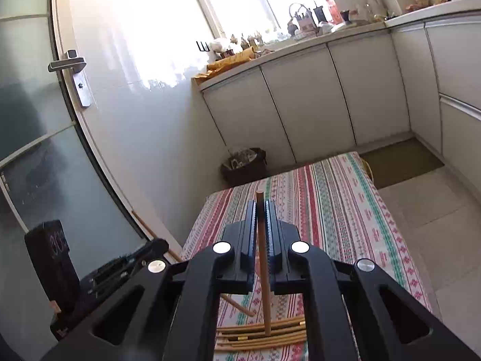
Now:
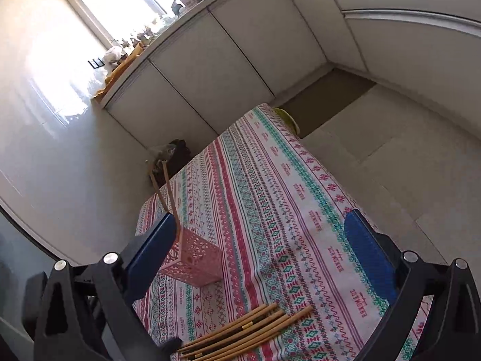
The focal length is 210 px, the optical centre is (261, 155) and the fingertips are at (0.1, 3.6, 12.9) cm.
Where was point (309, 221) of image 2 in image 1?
[378, 258]
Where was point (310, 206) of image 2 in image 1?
[381, 248]
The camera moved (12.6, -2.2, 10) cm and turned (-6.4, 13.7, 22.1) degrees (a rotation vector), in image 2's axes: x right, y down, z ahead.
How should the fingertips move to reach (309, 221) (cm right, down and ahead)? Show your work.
Same point in image 1: (378, 258)
Lens distortion: too large to triangulate
Estimated depth ≈ 30.1 cm
Right of the camera ≈ 7.2 cm
Down from the camera ≈ 9.9 cm
Offset = (right, down, depth) - fingertips = (7.2, 9.9, 30.1) - (0.1, 3.6, 12.9) = (7.1, 6.3, 17.2) cm
Between the fingers? no
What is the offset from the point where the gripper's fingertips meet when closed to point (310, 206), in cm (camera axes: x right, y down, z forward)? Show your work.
Same point in image 1: (381, 248)
Lens distortion: too large to triangulate
Estimated depth ≈ 32.1 cm
Right of the camera ≈ 7.8 cm
Down from the camera ≈ 8.2 cm
Offset = (right, down, depth) - fingertips = (7.8, 8.2, 32.1) - (0.1, 3.6, 12.9) = (7.7, 4.6, 19.2) cm
Between the fingers? no
